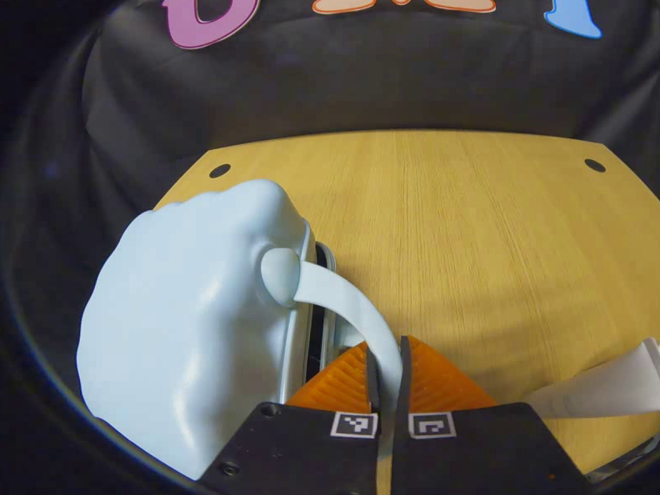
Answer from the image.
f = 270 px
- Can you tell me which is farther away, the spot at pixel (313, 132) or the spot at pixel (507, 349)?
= spot at pixel (313, 132)
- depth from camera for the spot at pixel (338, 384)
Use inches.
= 4.0
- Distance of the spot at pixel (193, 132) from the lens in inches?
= 23.9
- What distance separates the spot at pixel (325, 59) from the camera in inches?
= 15.9
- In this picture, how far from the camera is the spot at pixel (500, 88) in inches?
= 14.6
